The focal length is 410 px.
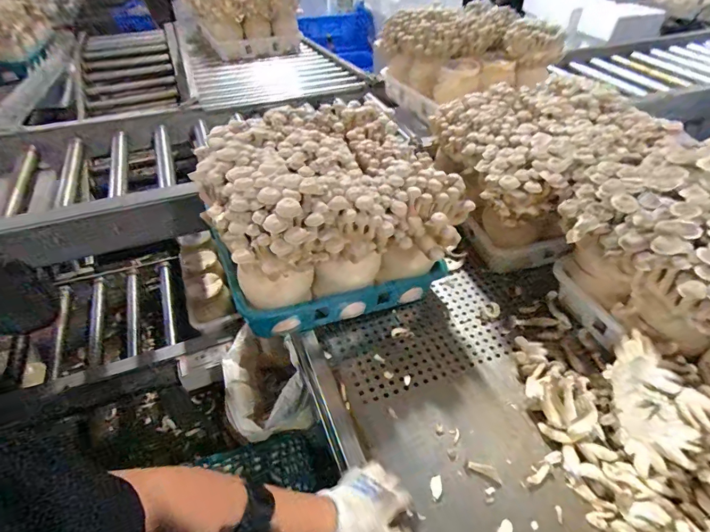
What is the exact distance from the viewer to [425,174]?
75.3 centimetres

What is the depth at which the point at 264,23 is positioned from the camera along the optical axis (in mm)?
2141

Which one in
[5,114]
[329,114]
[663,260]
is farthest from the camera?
[5,114]

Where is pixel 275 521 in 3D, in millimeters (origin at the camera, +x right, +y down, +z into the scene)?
(-86, 277, 446)

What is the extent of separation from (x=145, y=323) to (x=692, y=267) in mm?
2105

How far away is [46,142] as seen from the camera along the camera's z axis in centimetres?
139.0

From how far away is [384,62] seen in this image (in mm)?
1584

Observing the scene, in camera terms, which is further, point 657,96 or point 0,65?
point 0,65

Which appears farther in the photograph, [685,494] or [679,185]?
[679,185]

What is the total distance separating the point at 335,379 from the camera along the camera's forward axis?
30.80 inches

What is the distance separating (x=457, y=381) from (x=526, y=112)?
27.68 inches

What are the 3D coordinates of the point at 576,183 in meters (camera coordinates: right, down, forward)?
(0.423, -0.158, 0.786)

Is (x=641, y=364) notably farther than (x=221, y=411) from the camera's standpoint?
No

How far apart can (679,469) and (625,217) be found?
389 millimetres

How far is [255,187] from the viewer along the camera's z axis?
640 millimetres

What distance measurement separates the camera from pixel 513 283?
976mm

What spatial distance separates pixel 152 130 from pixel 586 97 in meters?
1.406

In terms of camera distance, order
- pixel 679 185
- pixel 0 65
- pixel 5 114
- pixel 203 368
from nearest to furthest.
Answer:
pixel 679 185, pixel 203 368, pixel 5 114, pixel 0 65

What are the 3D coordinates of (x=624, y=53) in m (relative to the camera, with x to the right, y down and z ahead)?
(1.335, -1.053, 2.035)

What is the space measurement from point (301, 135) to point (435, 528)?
2.317 ft

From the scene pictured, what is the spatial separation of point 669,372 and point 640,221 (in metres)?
0.235

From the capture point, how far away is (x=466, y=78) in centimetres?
131.0

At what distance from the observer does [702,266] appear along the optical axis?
1.879 ft
